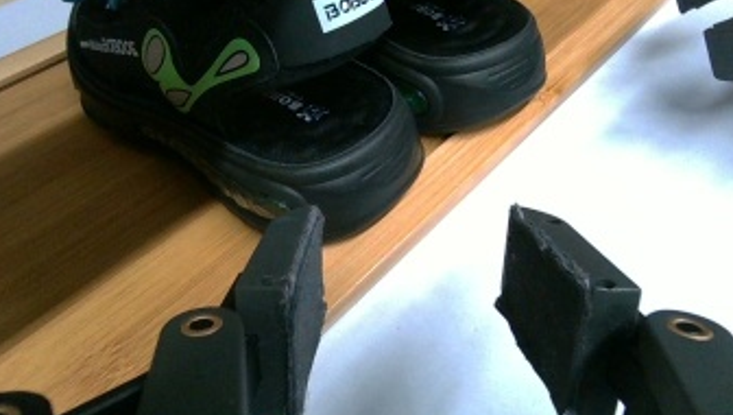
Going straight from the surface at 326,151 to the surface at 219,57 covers 4.1 cm.
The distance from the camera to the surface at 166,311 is 15.4 cm.
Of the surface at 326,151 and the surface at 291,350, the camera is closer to the surface at 291,350.
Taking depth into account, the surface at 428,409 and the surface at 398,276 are 4.5 cm apart.
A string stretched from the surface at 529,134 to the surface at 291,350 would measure 16.2 cm.
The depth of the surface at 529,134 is 20.2 cm.
